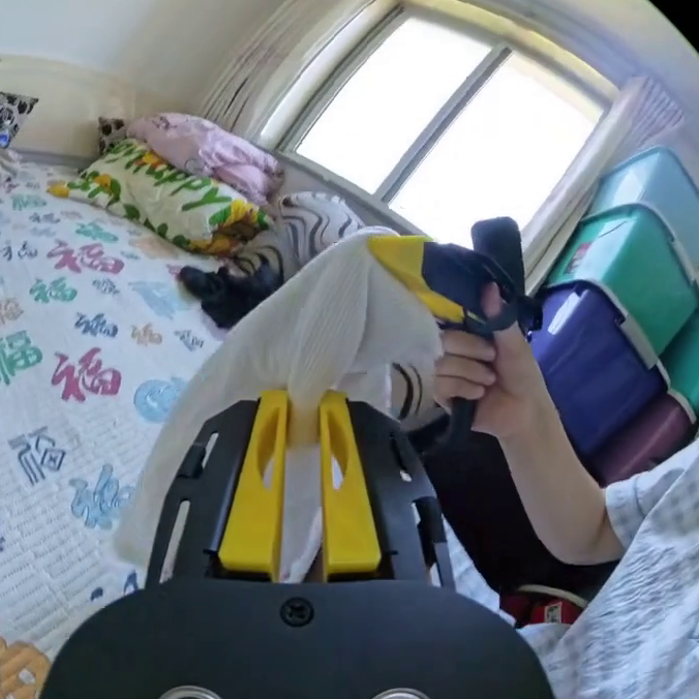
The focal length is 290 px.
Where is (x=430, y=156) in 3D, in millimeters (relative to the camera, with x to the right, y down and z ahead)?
(521, -1170, 1556)

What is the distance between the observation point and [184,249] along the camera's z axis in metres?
1.133

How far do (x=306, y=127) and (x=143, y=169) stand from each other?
1.148 m

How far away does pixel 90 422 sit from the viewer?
344 mm

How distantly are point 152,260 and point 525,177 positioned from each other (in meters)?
1.951

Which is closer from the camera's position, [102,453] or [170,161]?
[102,453]

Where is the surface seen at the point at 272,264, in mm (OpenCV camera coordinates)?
(-352, -408, 1316)

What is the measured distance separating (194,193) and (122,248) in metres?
0.478

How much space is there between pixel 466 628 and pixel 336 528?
3.9 centimetres

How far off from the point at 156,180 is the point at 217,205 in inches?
15.26

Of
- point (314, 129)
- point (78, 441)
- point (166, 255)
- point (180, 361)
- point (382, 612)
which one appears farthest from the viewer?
point (314, 129)

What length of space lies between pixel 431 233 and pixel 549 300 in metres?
0.806

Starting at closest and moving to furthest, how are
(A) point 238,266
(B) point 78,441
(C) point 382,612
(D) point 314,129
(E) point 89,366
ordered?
(C) point 382,612 → (B) point 78,441 → (E) point 89,366 → (A) point 238,266 → (D) point 314,129

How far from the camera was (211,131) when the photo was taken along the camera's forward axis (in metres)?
1.227

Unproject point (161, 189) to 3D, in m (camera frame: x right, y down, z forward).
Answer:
(-0.846, -0.792, 1.090)

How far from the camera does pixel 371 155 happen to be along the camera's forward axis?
1.687 m

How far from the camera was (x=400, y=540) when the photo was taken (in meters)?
0.062

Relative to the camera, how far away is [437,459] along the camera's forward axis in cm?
86.8

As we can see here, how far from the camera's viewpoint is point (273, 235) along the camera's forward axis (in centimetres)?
140.1

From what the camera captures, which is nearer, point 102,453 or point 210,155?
point 102,453

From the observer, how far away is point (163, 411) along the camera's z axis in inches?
18.28

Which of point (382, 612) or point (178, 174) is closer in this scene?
point (382, 612)

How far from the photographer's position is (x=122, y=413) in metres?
0.402
